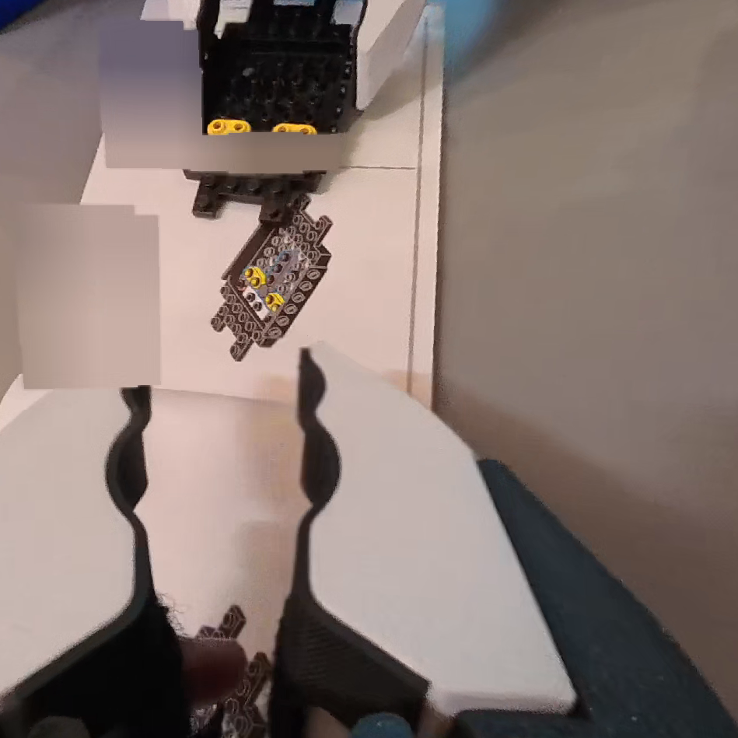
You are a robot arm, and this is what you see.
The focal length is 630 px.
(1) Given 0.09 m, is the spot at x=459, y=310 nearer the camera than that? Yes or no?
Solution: no
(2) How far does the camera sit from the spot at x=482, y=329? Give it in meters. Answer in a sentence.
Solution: The spot at x=482, y=329 sits 0.209 m from the camera.
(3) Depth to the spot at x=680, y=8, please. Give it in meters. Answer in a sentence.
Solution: In this image, the depth of the spot at x=680, y=8 is roughly 0.286 m.
